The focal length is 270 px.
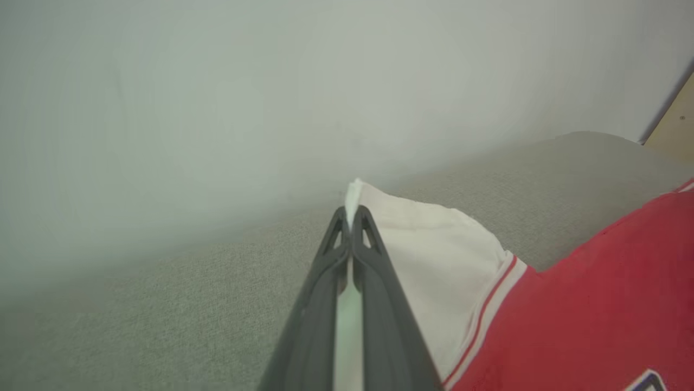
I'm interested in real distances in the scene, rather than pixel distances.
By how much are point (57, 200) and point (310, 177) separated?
0.302m

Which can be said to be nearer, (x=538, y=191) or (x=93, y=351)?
(x=93, y=351)

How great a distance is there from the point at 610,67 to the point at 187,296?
909 mm

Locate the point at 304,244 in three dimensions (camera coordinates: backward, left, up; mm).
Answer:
(-248, 40, -36)

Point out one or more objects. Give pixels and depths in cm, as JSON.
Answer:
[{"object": "pale wall", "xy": [271, 82], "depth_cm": 30.8}]

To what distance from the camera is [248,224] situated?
1.336 feet

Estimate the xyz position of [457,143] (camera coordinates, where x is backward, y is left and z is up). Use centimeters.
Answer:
(-50.9, -21.6, 12.4)

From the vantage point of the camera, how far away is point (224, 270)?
0.220 m

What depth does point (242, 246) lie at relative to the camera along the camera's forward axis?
24.6cm

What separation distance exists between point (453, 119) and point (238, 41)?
364 mm

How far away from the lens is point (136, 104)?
10.37 inches

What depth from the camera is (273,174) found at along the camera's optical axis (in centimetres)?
37.9

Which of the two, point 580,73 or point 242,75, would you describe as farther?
point 580,73

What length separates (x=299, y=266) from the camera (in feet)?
0.734

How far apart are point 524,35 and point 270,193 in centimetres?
49.0

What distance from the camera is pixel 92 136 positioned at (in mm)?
262

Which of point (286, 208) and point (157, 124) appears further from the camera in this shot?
point (286, 208)

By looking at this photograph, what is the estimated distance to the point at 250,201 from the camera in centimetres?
38.6
